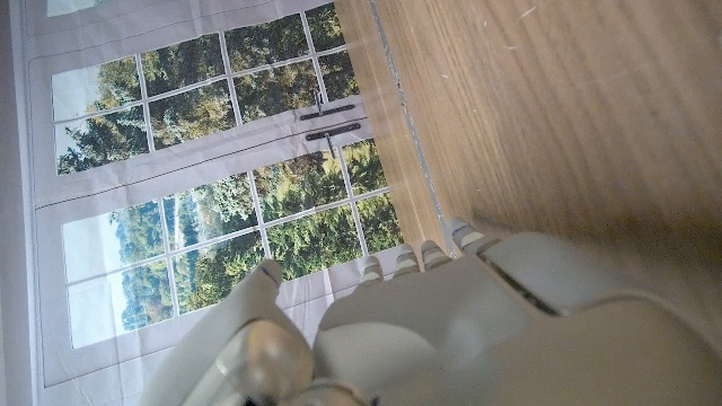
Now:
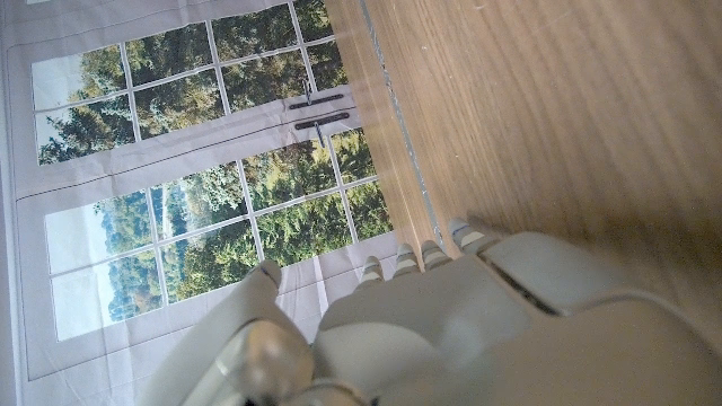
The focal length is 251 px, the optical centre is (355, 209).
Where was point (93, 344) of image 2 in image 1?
[106, 353]
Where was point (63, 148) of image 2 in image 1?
[81, 158]
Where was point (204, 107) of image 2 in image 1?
[216, 118]
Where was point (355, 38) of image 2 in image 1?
[367, 48]
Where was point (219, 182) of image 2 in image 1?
[230, 193]
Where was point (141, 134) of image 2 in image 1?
[155, 145]
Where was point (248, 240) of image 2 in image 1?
[258, 252]
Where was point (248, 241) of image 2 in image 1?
[258, 253]
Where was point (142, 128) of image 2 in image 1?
[156, 138]
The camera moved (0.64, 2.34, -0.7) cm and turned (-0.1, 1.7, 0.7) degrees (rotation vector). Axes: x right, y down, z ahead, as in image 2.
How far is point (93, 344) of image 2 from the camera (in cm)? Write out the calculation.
Same point in image 1: (106, 353)
Lens distortion: small, but non-square pixels can throw off triangulation
Depth ≈ 48.0 cm
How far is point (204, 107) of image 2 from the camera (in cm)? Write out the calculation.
Same point in image 1: (216, 118)
Lens distortion: small, but non-square pixels can throw off triangulation
Depth ≈ 55.9 cm
